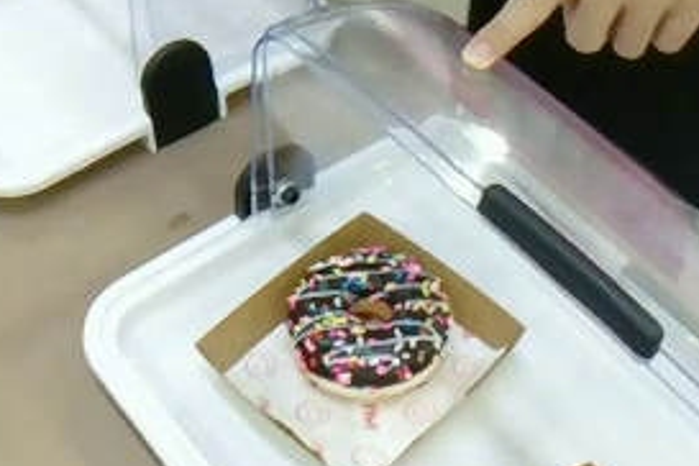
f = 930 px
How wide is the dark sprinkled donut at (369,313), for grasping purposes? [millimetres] 87 millimetres
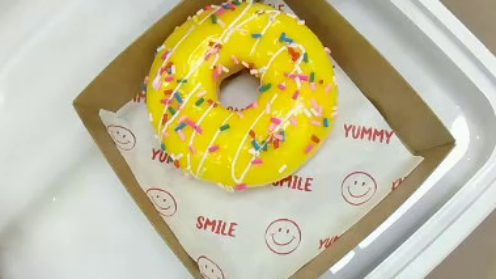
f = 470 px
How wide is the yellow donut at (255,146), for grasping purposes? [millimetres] 91 millimetres
